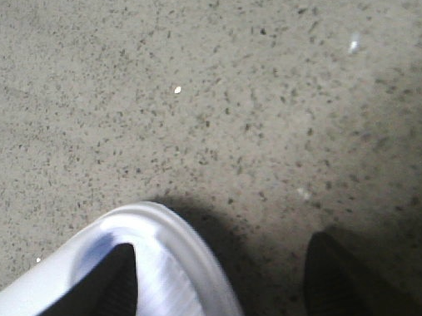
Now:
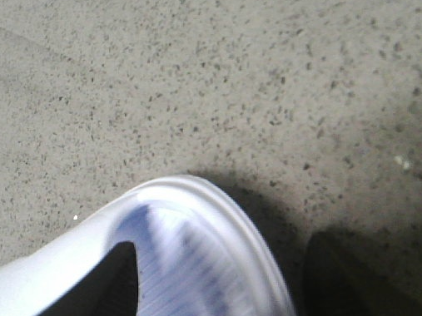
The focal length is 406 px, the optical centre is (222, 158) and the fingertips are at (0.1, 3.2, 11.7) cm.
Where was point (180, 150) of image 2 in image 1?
[126, 190]
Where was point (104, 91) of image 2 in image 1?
[58, 137]
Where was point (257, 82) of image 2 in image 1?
[187, 126]
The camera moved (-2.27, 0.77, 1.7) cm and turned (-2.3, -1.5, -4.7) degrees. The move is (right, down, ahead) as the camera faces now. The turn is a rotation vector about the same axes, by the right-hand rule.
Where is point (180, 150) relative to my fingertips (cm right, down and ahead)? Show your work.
In image 1: (126, 190)
Lens distortion: small
Without the rotation = (126, 190) rotated by (2.3, 1.5, 4.7) degrees = (136, 166)
Disparity in x = 136 − 180 = -44 px
Pixels from centre = 136 − 222 = -86 px
Depth = (focal length × move right − pixels from centre × move ahead) / disparity = (406 × (-2.27) − (-86) × 1.7) / (-44) = (-921.62 − (-146.2)) / (-44) = -775.42 / (-44) = 17.6 cm
Right of the camera = (x − centre x) × depth / focal length = (180 − 222) × 17.6 / 406 = -1.8 cm
Down from the camera = (y − centre y) × depth / focal length = (150 − 158) × 17.6 / 406 = -0.3 cm
Offset = (right, down, depth) − fingertips = (-1.8, -0.3, 17.6) − (0.1, 3.2, 11.7) = (-1.9, -3.5, 5.9) cm
Between the fingers? no
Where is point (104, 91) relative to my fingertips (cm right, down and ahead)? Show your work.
In image 1: (58, 137)
Lens distortion: small
Without the rotation = (58, 137) rotated by (2.3, 1.5, 4.7) degrees = (73, 108)
Disparity in x = 73 − 104 = -31 px
Pixels from centre = 73 − 222 = -149 px
Depth = (focal length × move right − pixels from centre × move ahead) / disparity = (406 × (-2.27) − (-149) × 1.7) / (-31) = (-921.62 − (-253.3)) / (-31) = -668.32 / (-31) = 21.6 cm
Right of the camera = (x − centre x) × depth / focal length = (104 − 222) × 21.6 / 406 = -6.3 cm
Down from the camera = (y − centre y) × depth / focal length = (91 − 158) × 21.6 / 406 = -3.6 cm
Offset = (right, down, depth) − fingertips = (-6.3, -3.6, 21.6) − (0.1, 3.2, 11.7) = (-6.4, -6.8, 9.9) cm
Between the fingers? no
